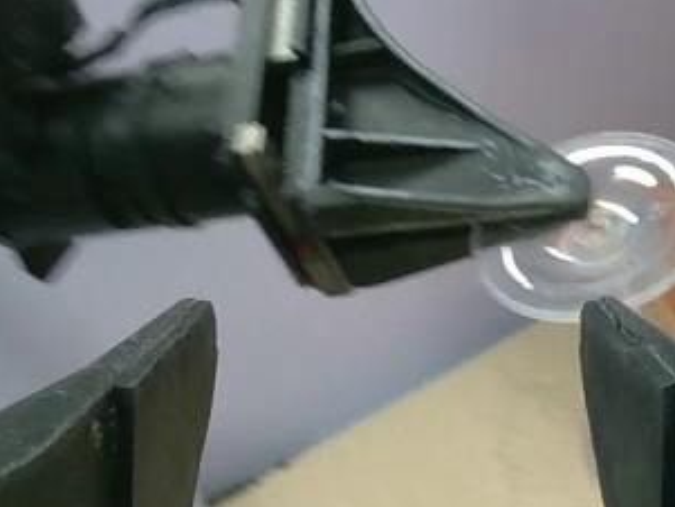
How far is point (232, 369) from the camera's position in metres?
0.763

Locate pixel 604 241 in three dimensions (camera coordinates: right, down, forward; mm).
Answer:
(75, -3, 242)

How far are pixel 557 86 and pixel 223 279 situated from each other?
34.0 centimetres

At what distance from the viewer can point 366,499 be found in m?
0.719

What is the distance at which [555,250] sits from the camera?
24.8 cm

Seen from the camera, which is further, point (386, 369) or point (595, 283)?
point (386, 369)

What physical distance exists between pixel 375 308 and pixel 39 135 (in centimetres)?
52.2

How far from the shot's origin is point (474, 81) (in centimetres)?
75.2

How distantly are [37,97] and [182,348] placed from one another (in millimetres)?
195

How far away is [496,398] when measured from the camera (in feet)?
2.494

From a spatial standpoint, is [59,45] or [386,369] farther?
[386,369]

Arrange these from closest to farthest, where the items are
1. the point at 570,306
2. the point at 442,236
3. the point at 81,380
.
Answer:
the point at 81,380, the point at 570,306, the point at 442,236

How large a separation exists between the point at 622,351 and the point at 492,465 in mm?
606

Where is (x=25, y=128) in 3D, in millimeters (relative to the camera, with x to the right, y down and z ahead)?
(-101, -41, 292)

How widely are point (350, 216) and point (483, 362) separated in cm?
57.6

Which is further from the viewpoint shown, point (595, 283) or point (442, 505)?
point (442, 505)

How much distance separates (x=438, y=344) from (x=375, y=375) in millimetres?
66

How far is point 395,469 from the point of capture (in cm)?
73.3

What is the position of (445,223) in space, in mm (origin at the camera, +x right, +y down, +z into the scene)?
(31, -9, 253)

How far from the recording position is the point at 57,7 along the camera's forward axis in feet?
0.917

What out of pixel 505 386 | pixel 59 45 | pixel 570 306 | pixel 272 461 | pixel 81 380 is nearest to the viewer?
pixel 81 380

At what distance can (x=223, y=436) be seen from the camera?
31.49 inches

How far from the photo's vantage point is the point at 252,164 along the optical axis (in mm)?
243
